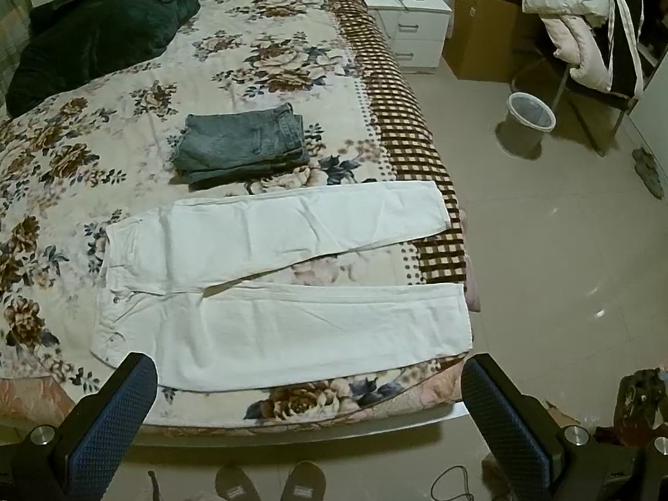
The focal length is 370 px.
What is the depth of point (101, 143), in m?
0.981
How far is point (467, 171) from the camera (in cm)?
152.6
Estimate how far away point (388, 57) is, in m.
1.136
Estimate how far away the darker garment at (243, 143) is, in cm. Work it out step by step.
Physical size ≈ 32.2 cm
Opposite edges: (173, 155), (303, 134)
Size in pixels = √((303 − 173)² + (155 − 134)²) = 132 px
Depth = focal length × physical size / size in pixels = 370 × 32.2 / 132 = 90.3 cm
